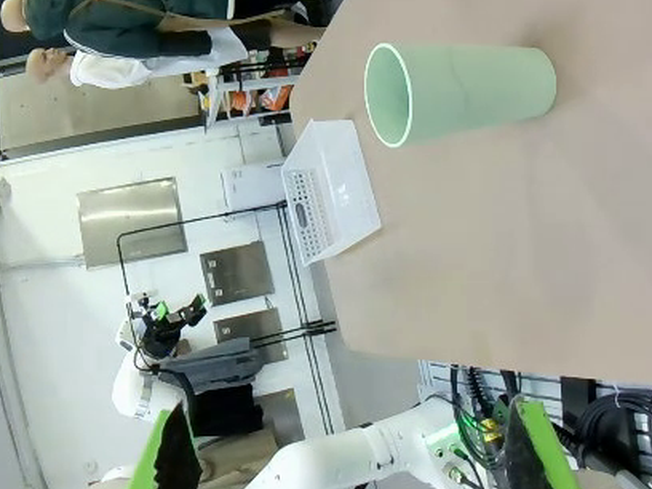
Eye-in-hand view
From the look of it, the point at [53, 254] is 3.96 m from the camera.
From the look of it, the point at [264, 459] is 3.89 m from the camera.
From the look of it, the point at [326, 0] is 3.09 m from the camera.
From the look of it, the point at [306, 194] is 1.20 m from the camera.
From the look of it, the point at [82, 272] is 4.01 m from the camera.
From the look of it, the point at [174, 293] is 4.18 m from the camera.
The distance separating the point at [306, 194] and the point at [82, 272] is roughly 3.32 m.
The photo places the point at [526, 131] at a depth of 0.55 m.
